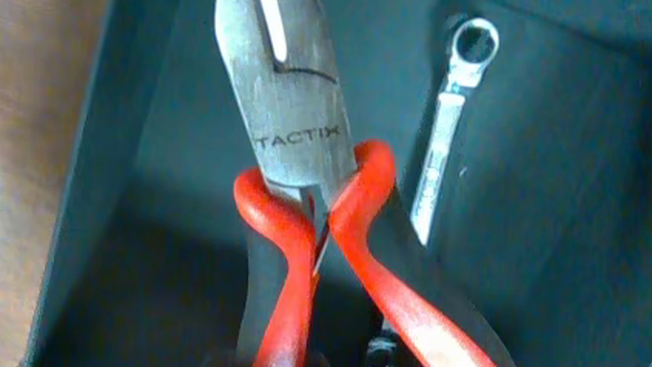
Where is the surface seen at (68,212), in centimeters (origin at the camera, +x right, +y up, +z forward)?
(-7.9, -0.9, 14.6)

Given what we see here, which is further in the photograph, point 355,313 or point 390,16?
point 355,313

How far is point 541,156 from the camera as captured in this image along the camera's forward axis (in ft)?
0.756

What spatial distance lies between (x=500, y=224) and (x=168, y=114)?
0.518ft

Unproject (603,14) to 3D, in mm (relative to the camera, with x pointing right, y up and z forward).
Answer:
(90, 55, 176)

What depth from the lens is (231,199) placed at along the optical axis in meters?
0.228

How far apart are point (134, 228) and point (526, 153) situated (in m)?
0.180

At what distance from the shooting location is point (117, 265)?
8.48 inches

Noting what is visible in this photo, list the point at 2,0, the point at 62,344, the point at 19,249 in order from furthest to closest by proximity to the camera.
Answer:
1. the point at 19,249
2. the point at 2,0
3. the point at 62,344

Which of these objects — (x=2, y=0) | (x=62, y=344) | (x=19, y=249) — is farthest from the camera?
(x=19, y=249)

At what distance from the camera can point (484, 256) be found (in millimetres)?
244

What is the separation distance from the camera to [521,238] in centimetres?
24.2

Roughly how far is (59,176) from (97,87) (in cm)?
10.7

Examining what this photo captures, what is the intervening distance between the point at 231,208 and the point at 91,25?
3.94 inches

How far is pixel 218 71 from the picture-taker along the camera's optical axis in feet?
0.690

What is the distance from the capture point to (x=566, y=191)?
0.236m

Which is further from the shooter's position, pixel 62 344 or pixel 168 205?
pixel 168 205

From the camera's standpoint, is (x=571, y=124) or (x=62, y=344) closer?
(x=62, y=344)

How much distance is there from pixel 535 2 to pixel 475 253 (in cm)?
11.2

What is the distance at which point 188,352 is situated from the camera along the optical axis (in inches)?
7.87

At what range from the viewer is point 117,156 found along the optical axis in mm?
186

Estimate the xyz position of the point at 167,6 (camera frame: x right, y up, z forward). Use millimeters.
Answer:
(-60, 66, 183)

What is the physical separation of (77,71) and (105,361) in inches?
4.82
